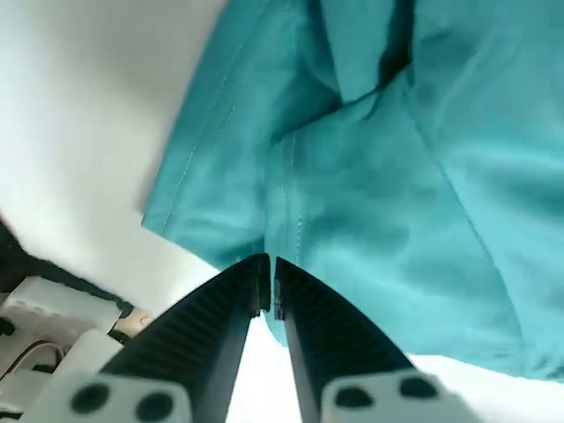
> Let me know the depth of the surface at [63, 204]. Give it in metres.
0.188
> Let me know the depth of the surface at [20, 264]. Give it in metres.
0.222
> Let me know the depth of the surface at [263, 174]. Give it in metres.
0.150
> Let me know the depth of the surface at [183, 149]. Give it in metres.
0.154
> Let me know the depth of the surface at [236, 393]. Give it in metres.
0.253
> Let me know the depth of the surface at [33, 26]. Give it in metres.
0.139
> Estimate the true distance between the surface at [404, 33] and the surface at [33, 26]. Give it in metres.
0.126
